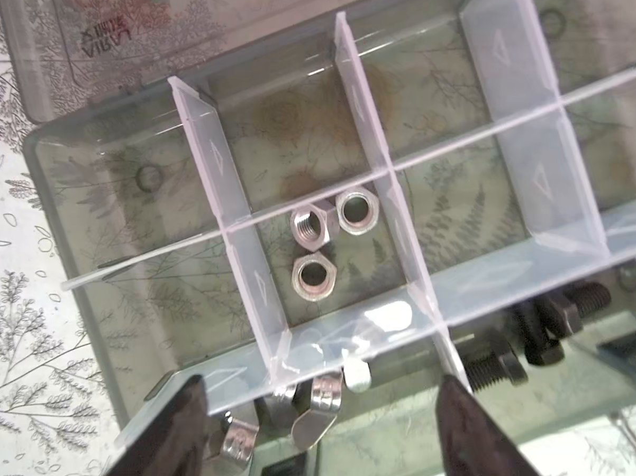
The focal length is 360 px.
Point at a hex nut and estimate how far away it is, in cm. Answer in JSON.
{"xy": [357, 203], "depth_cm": 19.6}
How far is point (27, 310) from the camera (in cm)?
20.5
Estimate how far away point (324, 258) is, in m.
0.19
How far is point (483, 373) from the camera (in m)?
0.19
